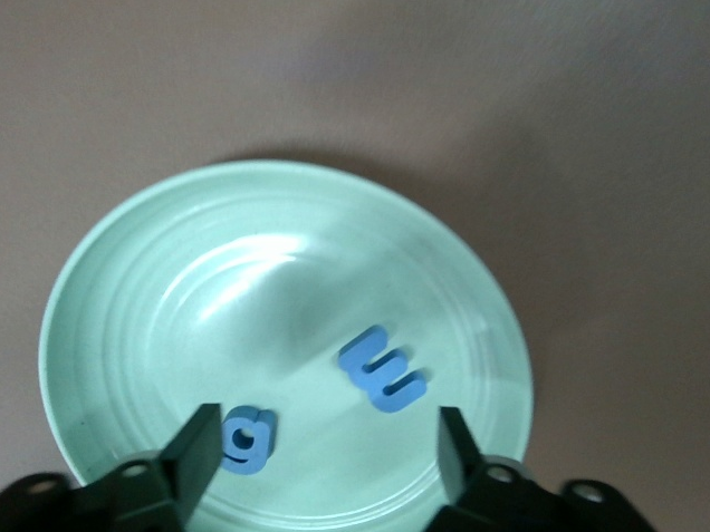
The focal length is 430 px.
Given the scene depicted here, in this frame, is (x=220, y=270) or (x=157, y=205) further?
(x=220, y=270)

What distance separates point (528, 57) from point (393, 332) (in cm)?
11.7

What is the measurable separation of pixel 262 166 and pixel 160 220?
0.050m

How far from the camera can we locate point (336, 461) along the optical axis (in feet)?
0.666

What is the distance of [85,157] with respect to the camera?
0.178 meters

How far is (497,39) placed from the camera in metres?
0.155

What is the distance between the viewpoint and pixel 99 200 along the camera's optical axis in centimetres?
18.2

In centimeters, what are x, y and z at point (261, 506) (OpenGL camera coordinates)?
(-4.6, -12.0, -21.2)

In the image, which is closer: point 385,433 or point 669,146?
point 669,146

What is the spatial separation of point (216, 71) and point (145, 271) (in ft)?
0.277

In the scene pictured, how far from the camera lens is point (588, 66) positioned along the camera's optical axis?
0.155m

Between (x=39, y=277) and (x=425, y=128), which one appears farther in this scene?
(x=39, y=277)

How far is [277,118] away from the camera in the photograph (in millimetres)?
168

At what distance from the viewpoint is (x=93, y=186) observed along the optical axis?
181 millimetres

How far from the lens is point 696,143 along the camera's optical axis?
159mm

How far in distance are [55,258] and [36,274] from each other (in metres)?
0.013

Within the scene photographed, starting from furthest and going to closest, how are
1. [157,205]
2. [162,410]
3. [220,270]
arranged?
[162,410]
[220,270]
[157,205]

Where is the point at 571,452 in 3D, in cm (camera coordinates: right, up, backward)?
(10.1, -8.7, -19.9)

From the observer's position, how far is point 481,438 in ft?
0.600

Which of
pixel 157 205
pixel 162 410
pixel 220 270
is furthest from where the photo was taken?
pixel 162 410

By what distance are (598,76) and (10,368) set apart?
0.286 metres

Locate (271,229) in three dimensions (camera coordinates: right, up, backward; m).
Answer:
(-0.033, 0.015, -0.173)
